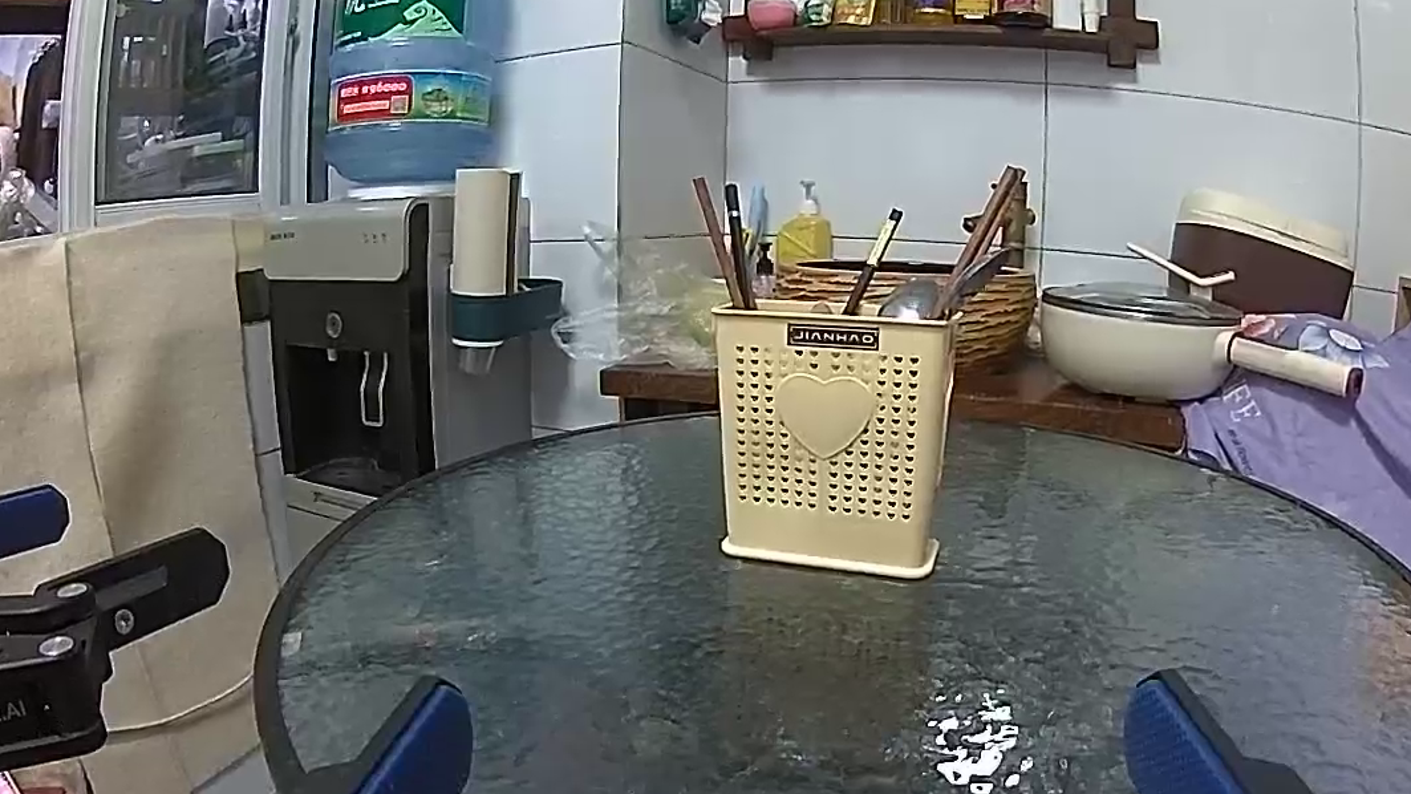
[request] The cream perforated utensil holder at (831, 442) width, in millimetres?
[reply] 133
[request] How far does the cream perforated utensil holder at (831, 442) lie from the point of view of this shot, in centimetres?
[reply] 47.8
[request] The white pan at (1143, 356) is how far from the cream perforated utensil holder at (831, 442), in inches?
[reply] 24.5
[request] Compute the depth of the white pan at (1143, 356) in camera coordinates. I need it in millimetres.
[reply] 939
